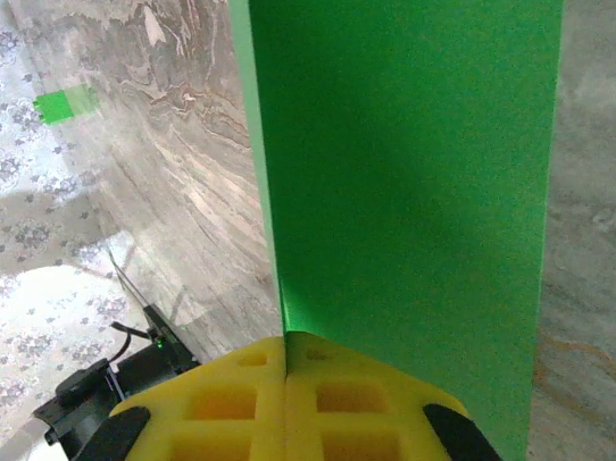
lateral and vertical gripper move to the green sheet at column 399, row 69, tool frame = right by 2.0 centimetres, up by 5.7 centimetres
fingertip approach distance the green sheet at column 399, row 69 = 1.2 centimetres
